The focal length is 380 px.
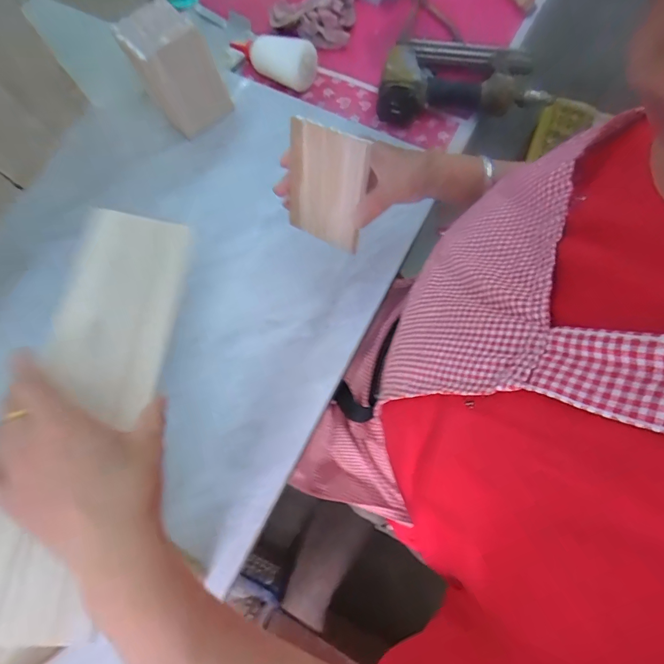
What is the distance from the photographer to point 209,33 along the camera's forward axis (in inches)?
24.96

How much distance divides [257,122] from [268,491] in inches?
20.52

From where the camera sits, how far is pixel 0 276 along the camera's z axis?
1.659 feet

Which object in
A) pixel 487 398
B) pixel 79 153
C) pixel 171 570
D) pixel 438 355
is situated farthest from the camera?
pixel 79 153

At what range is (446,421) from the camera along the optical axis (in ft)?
0.662

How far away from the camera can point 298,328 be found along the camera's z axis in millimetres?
478

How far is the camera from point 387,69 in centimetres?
53.2

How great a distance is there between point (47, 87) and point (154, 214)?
0.762ft

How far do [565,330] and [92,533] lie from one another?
0.877 feet

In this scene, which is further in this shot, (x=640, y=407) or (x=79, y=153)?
(x=79, y=153)

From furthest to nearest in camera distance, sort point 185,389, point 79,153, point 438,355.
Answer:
1. point 79,153
2. point 185,389
3. point 438,355

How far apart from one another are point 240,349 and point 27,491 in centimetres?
26.9

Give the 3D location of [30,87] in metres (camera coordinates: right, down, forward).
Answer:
(-0.408, -0.330, 0.510)

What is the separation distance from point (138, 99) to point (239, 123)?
17.1 cm

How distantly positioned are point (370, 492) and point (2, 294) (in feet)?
1.771

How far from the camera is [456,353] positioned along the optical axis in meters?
0.311

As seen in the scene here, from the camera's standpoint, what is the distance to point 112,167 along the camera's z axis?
547 millimetres

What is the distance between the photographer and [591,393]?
0.145 m

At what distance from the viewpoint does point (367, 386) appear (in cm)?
44.3

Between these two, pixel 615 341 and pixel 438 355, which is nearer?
pixel 615 341

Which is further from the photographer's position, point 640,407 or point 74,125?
point 74,125

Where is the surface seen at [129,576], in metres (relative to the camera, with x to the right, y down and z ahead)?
(-0.113, 0.135, 0.209)

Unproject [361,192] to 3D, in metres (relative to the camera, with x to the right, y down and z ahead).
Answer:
(0.028, -0.130, 0.351)
